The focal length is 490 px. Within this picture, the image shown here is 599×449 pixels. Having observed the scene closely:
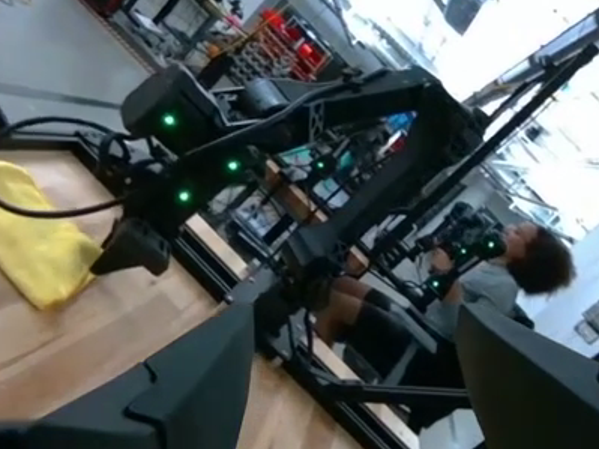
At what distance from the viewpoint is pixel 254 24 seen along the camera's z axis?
4.828m

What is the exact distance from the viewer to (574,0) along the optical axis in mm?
3445

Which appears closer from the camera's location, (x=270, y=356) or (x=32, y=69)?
(x=270, y=356)

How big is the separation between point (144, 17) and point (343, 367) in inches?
197.32

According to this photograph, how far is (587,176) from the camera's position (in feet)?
13.343

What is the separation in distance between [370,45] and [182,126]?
467.4 cm

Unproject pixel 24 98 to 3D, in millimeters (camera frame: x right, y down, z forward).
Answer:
(-1460, -669, 2662)

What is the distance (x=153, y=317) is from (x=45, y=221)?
154 millimetres

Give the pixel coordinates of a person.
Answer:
(520, 269)

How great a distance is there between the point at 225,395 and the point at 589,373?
0.058 metres

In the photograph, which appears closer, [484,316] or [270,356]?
[484,316]

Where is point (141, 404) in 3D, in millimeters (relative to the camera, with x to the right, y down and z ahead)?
(-20, 23, 61)

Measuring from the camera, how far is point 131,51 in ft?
16.198

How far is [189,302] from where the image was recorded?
2.093 feet

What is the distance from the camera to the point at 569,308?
11.488 feet

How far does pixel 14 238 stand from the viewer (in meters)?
0.478

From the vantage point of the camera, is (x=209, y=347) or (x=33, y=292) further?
(x=33, y=292)

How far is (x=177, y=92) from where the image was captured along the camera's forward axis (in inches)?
16.88
